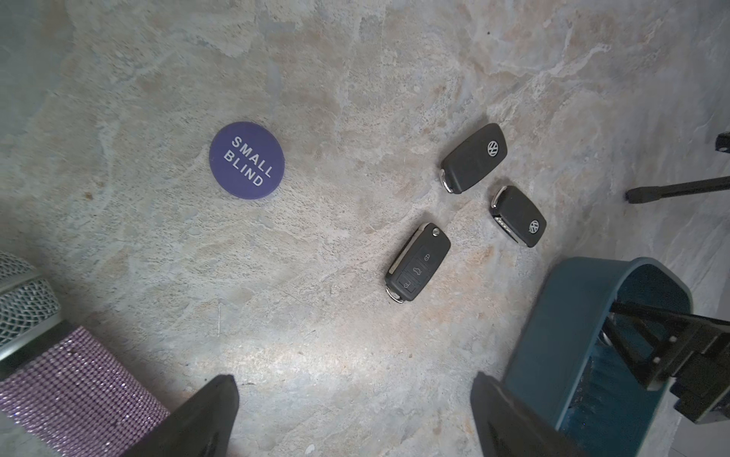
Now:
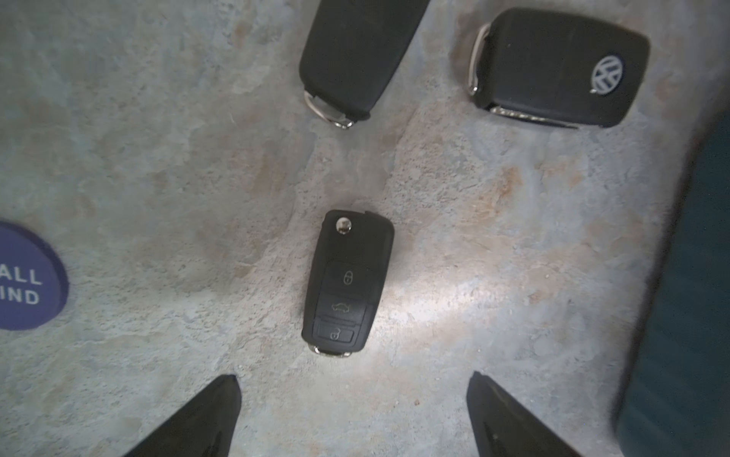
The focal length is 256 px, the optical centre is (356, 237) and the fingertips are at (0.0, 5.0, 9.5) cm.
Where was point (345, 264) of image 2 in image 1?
[428, 250]
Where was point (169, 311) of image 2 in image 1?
[319, 231]
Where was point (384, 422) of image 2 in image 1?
[389, 363]
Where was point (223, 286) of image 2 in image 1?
[355, 233]
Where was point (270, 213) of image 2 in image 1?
[397, 209]
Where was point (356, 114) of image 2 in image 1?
[457, 190]
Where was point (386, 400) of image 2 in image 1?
[397, 346]
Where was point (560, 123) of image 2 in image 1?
[514, 237]
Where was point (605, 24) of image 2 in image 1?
[537, 209]
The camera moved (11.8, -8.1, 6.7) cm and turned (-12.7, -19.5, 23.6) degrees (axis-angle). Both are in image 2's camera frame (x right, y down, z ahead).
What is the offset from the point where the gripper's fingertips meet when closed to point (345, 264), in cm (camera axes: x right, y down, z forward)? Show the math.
In image 1: (428, 250)
Lens distortion: small
Without the rotation = (428, 250) rotated by (12.7, 19.5, -23.6) degrees = (524, 134)
Disparity in x = 524 - 345 = 179 px
Pixels from centre = 524 - 356 = 168 px
Depth = (focal length * move right - pixels from centre * move ahead) / disparity = (256 * 11.8 - 168 * 6.7) / 179 = (3020.8 - 1125.6) / 179 = 1895.2 / 179 = 10.6 cm
Right of the camera = (x - centre x) * depth / focal length = (345 - 356) * 10.6 / 256 = -0.5 cm
Down from the camera = (y - centre y) * depth / focal length = (264 - 237) * 10.6 / 256 = 1.1 cm
From the fingertips = (right, down, depth) - fingertips = (-0.5, 1.1, 10.6) - (0.0, 5.0, 9.5) = (-0.5, -3.9, 1.1) cm
Is that point where the fingertips would close? no
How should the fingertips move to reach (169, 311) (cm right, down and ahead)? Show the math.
In image 1: (319, 231)
Lens distortion: small
Without the rotation = (319, 231) rotated by (12.7, 19.5, -23.6) degrees = (394, 172)
Disparity in x = 394 - 169 = 225 px
Pixels from centre = 394 - 356 = 38 px
Depth = (focal length * move right - pixels from centre * move ahead) / disparity = (256 * 11.8 - 38 * 6.7) / 225 = (3020.8 - 254.6) / 225 = 2766.2 / 225 = 12.3 cm
Right of the camera ≈ -9.0 cm
Down from the camera ≈ 3.3 cm
From the fingertips = (right, down, depth) - fingertips = (-9.0, 3.3, 12.3) - (0.0, 5.0, 9.5) = (-9.0, -1.7, 2.8) cm
Is that point where the fingertips would close? no
